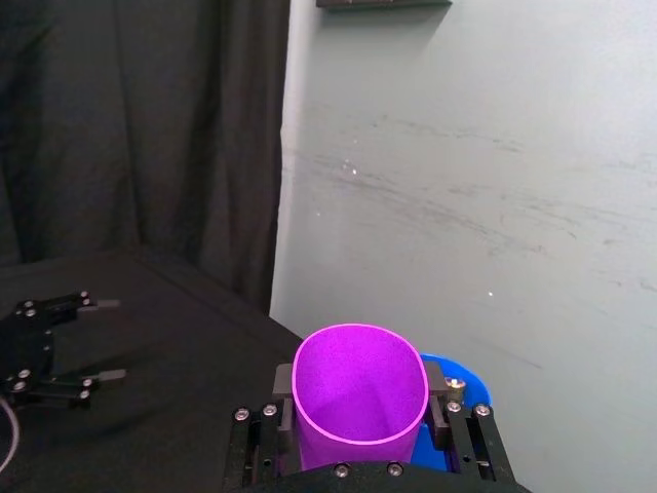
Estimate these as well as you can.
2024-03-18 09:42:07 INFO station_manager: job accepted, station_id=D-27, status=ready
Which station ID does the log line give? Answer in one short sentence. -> The station ID is D-27.
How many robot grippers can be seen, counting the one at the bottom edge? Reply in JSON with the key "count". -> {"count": 2}
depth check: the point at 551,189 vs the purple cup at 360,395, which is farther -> The point at 551,189.
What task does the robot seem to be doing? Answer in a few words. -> Handling cups with a gripper
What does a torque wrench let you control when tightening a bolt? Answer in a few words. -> How much torque is applied
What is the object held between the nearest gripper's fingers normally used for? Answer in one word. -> Drinking
